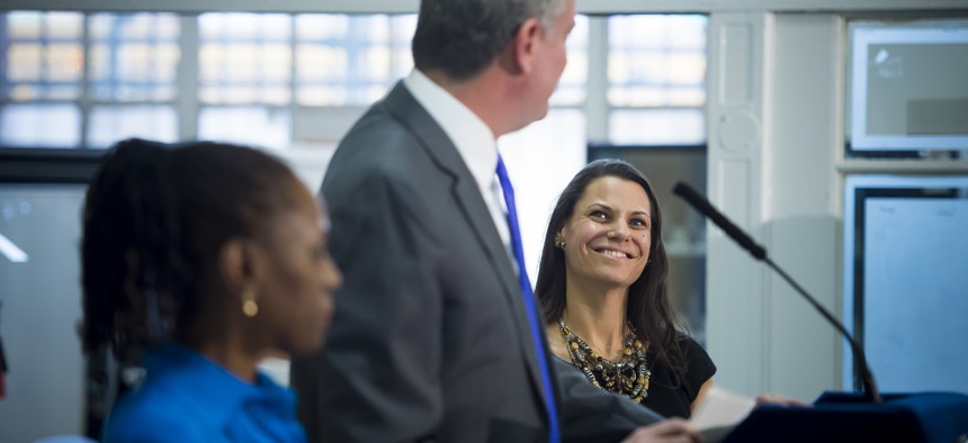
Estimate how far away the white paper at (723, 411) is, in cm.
282.6
